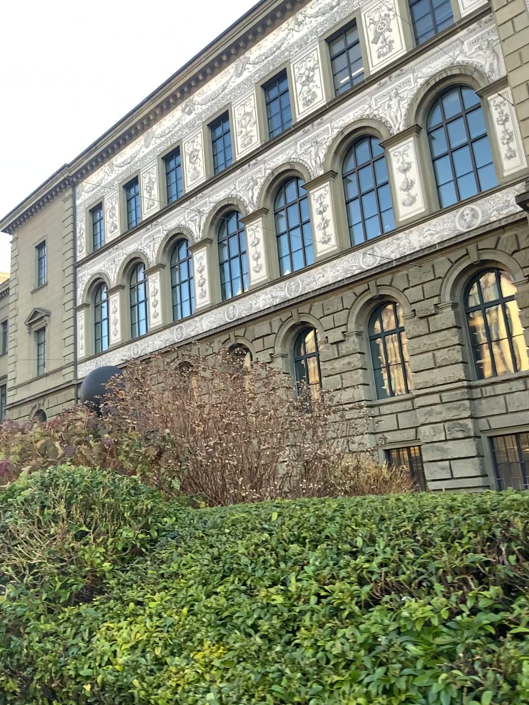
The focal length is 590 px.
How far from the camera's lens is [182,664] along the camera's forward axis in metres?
2.88

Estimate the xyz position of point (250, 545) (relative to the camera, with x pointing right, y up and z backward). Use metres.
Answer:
(-0.08, -1.28, -3.74)

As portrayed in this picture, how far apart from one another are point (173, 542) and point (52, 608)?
89cm

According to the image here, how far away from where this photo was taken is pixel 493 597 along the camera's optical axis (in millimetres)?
2438

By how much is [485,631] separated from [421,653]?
26 centimetres

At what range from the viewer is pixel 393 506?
374 cm

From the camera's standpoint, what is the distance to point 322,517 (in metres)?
3.87

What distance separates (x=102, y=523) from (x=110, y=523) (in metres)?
0.07

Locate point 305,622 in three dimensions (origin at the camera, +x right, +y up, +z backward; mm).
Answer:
(198, -1289, -2723)

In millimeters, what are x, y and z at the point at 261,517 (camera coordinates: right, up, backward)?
(-11, -1227, -4160)

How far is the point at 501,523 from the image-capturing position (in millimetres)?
3037

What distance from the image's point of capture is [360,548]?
10.6 feet

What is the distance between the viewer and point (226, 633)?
117 inches

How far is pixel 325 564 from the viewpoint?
3180 millimetres

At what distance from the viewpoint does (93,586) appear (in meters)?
4.00
